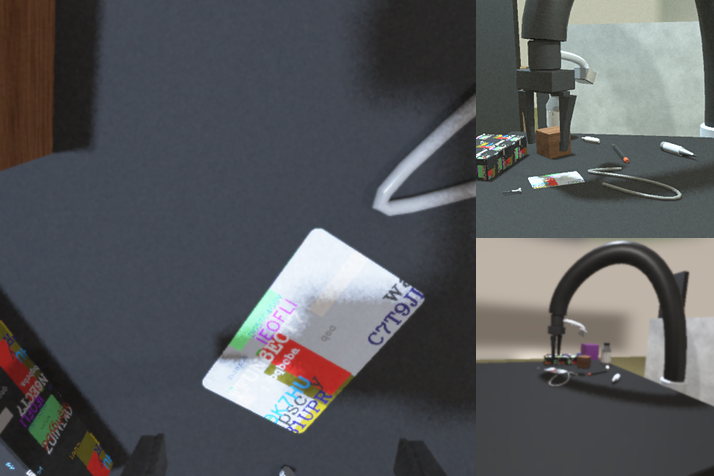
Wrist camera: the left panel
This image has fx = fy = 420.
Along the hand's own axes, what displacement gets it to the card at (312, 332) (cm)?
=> Right by 1.6 centimetres, up by 1.0 centimetres, forward by 5.4 centimetres
